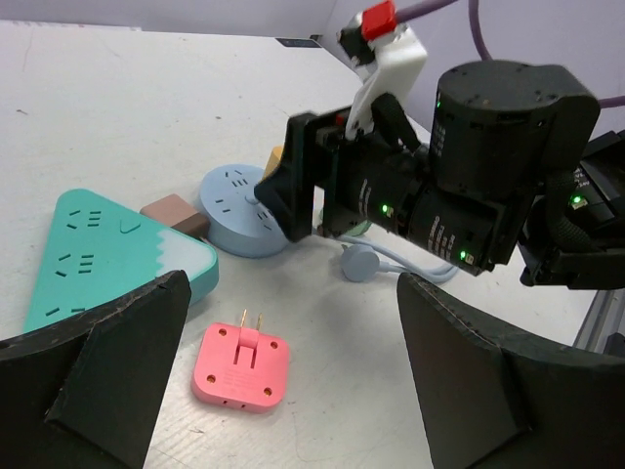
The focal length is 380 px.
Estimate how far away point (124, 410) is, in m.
0.100
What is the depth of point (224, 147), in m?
0.452
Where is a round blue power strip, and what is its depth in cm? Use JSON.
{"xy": [244, 229], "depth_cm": 33.8}
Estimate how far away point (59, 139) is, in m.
0.366
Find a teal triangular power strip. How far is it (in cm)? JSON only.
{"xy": [107, 249], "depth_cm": 26.7}
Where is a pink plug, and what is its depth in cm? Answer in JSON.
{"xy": [241, 365], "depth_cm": 26.9}
